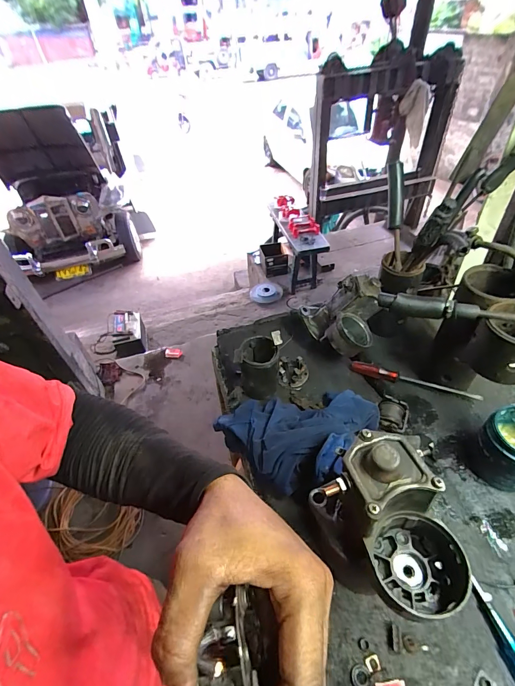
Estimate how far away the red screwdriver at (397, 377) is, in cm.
64.5
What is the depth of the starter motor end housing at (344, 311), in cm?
66.2
